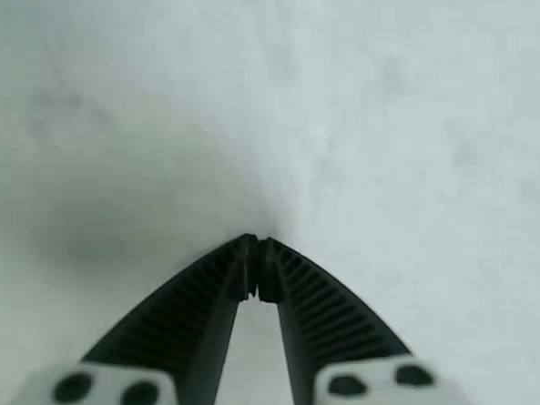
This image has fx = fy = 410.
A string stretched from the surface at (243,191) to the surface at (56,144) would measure 2.0 inches.
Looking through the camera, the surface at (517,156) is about 4.1 inches away.
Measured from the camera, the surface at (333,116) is 4.0 inches away.
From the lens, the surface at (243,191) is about 4.4 inches away.
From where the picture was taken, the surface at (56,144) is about 4.2 inches away.
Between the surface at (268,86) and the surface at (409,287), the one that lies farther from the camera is the surface at (409,287).
